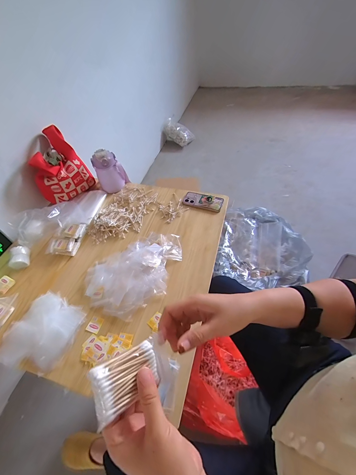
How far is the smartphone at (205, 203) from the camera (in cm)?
85.2
